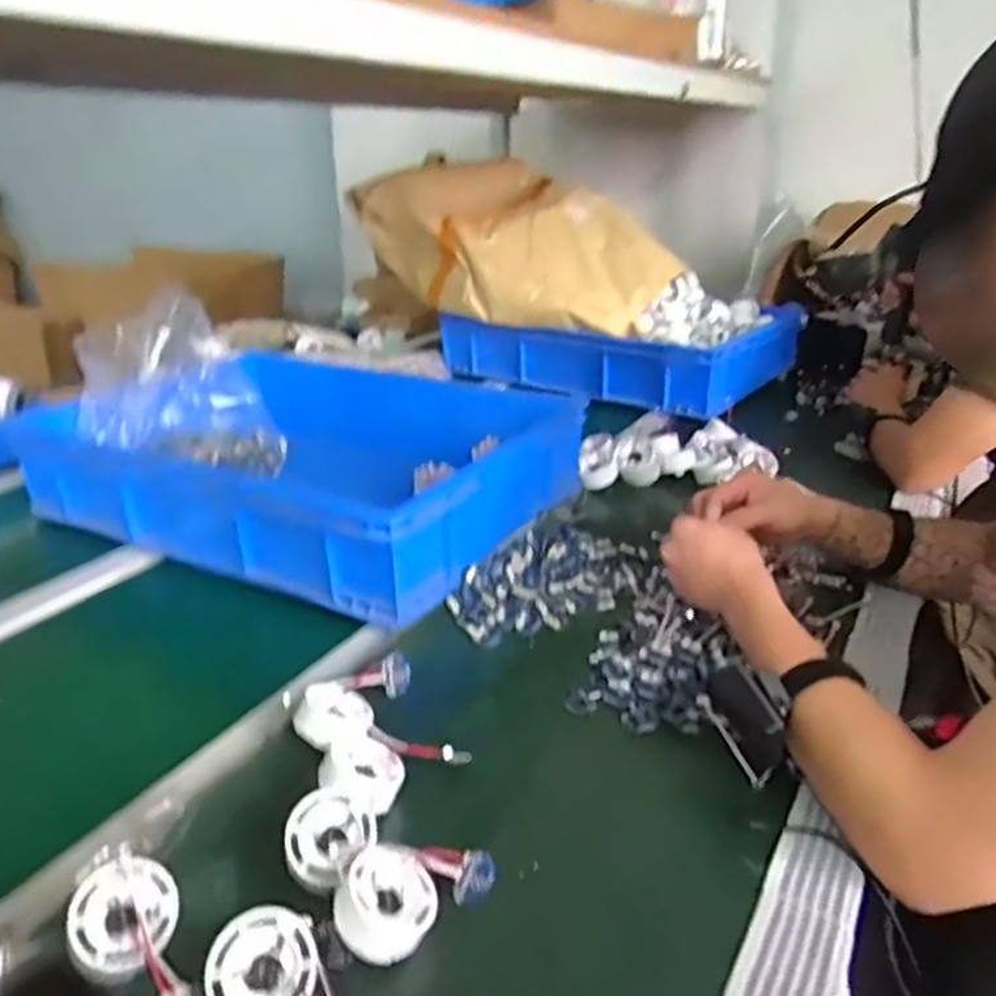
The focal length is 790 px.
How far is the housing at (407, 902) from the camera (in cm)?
46.7
